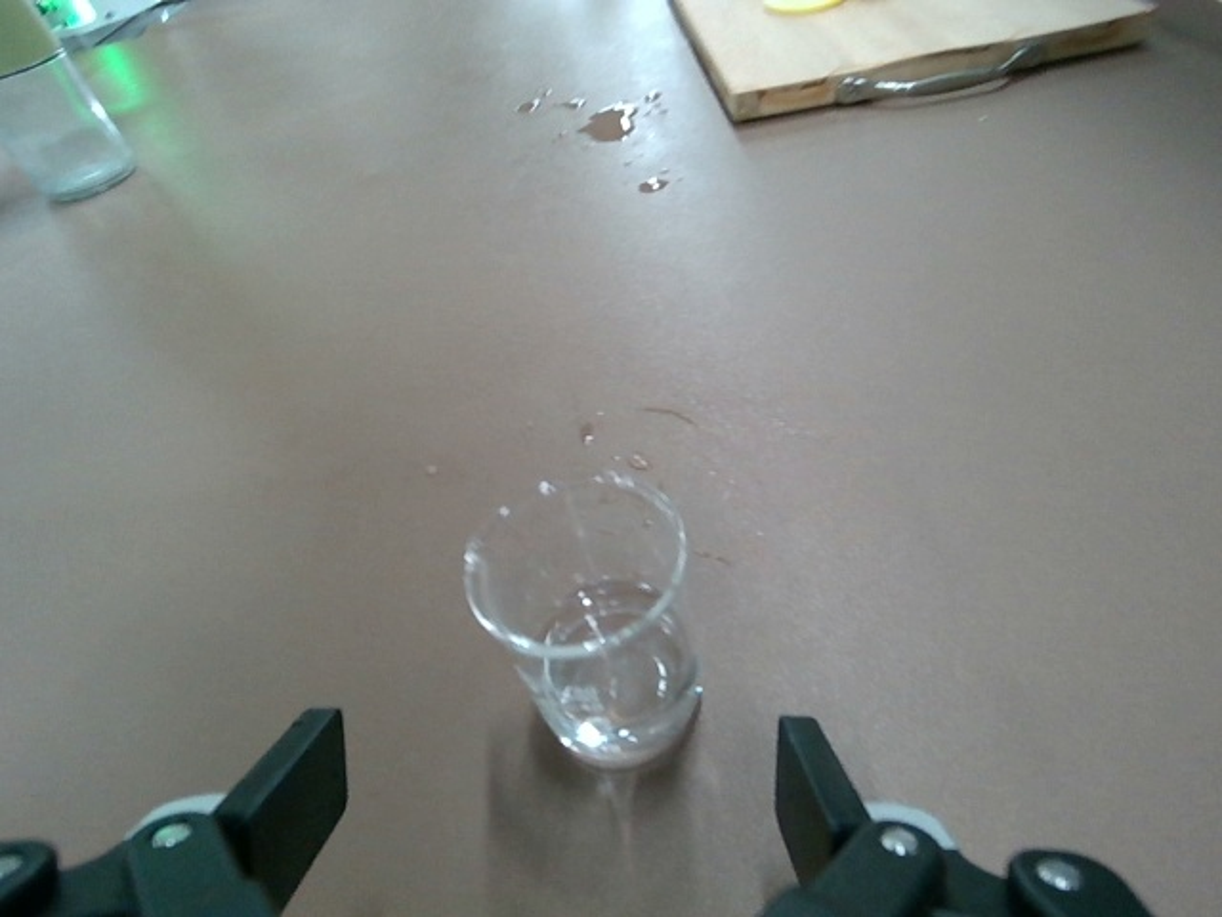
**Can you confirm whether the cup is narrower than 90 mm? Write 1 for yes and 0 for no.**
1

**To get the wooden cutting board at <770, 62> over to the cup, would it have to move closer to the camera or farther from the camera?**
Closer

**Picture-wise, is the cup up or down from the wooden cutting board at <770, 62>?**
Down

